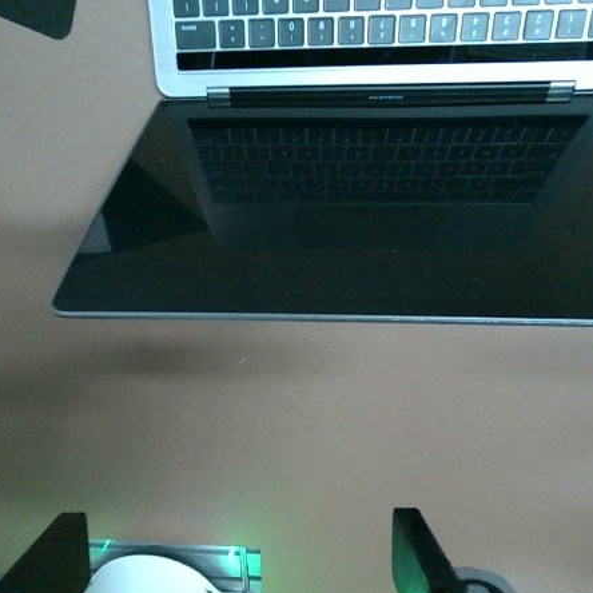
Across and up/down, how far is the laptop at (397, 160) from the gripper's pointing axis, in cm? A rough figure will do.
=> 8 cm to the right / 14 cm up.
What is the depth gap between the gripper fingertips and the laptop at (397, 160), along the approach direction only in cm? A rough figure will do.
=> ~14 cm.
